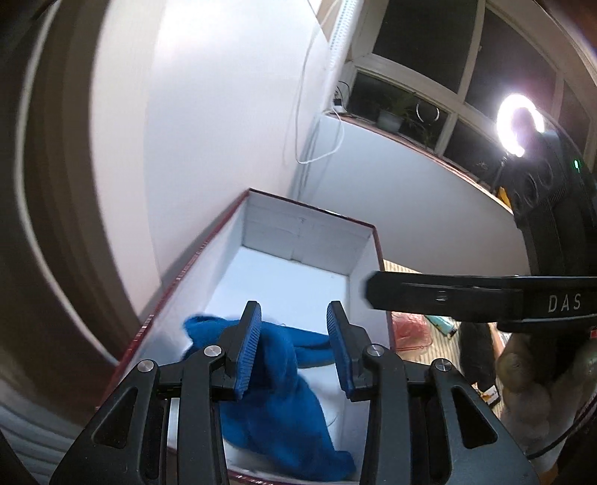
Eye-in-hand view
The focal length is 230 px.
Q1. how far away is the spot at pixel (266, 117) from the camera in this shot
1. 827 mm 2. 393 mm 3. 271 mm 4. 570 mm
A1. 3

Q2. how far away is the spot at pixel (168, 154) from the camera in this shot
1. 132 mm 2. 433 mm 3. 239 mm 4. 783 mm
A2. 1

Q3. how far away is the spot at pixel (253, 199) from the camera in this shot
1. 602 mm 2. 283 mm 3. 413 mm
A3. 2

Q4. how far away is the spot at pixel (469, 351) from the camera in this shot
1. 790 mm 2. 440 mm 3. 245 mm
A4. 3

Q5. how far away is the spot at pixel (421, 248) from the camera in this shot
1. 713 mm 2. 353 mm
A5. 1

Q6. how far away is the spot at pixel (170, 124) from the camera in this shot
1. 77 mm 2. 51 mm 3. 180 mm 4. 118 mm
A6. 4

